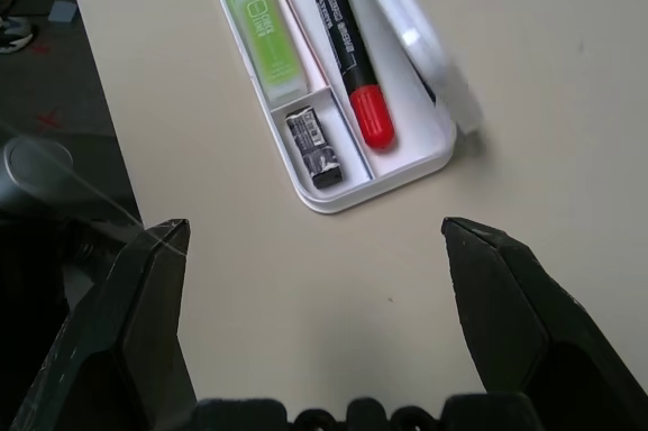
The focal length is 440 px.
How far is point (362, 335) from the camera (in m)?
0.204
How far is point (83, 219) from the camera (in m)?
0.484
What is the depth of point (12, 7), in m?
1.304
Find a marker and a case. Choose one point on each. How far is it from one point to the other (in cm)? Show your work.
Marker: at (370, 108), depth ~ 22.7 cm
Case: at (419, 145), depth ~ 22.3 cm
Difference across the image ~ 3.1 cm
Depth difference = 22.7 - 22.3 = 0.4 cm
Total distance = sqrt(difference across the image**2 + depth difference**2) = sqrt(3.1**2 + 0.4**2) = 3.1 cm
